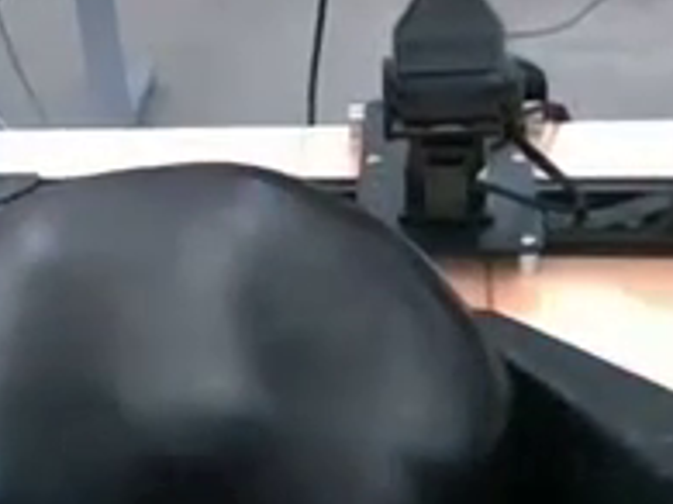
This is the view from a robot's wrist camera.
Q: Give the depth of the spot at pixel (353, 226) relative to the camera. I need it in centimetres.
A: About 8.7cm
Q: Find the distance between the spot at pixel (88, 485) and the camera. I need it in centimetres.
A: About 7.0cm
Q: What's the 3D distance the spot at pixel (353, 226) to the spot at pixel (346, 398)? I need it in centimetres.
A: About 1.6cm
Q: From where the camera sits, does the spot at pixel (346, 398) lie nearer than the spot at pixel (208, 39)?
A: Yes
